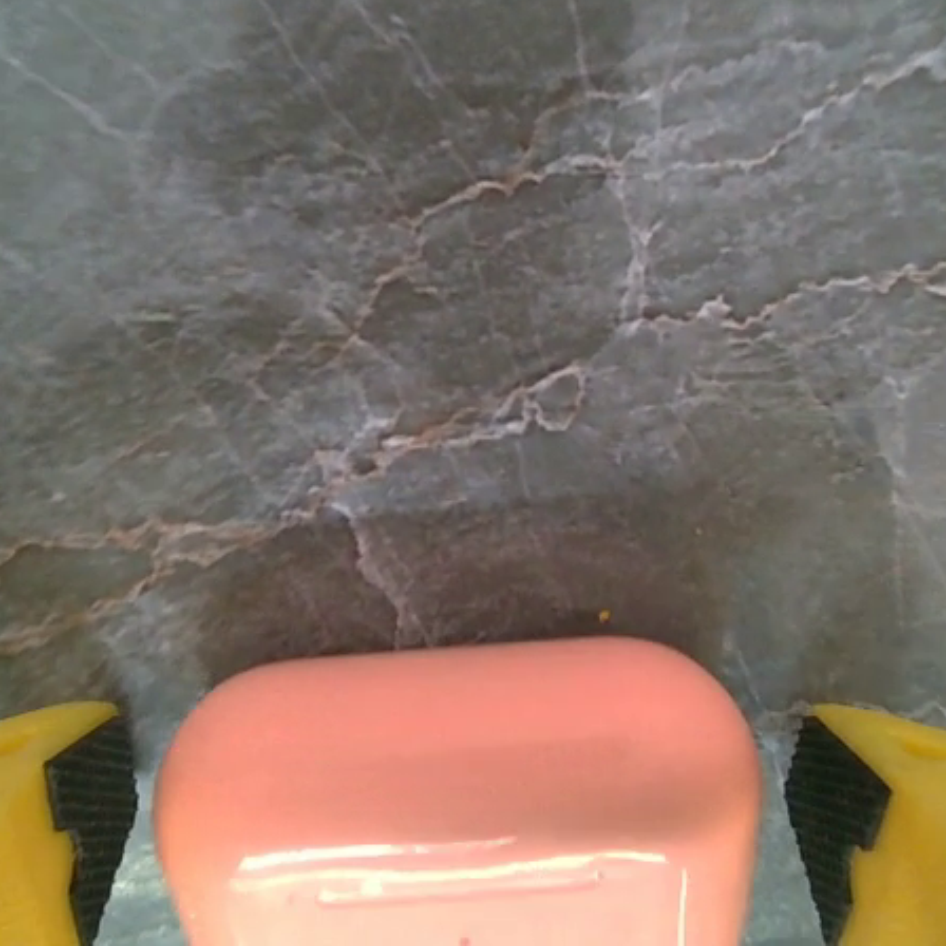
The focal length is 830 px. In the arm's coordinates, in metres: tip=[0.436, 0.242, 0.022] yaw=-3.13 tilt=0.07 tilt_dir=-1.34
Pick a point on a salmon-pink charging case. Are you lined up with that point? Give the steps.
Salmon-pink charging case: at (518, 792)
Going straight down, the gripper lands at: (461, 742)
Gap right in the image ≈ 0.005 m
Gap up in the image ≈ 0.010 m, after correcting for the viewing angle (in raw pixels, the point is below the landing spot)
Image right, in the arm's axes = (cos(yaw), sin(yaw)) = (cos(-3.13), sin(-3.13)) = (-1.000, -0.012)
Image up, in the arm's axes = (-sin(yaw), cos(yaw)) = (0.012, -1.000)
Move = gap right * image right + gap up * image up = 0.005 * (-1.000, -0.012) + 0.010 * (0.012, -1.000) = (-0.005, -0.010) m
Goal = tip + move = (0.436, 0.242) + (-0.005, -0.010) = (0.431, 0.232) m
Distance to move = sqrt((-0.005)^2 + (-0.010)^2) = 0.011 m
Lined up (within 0.02 m)? 0.011 < 0.02, so yes
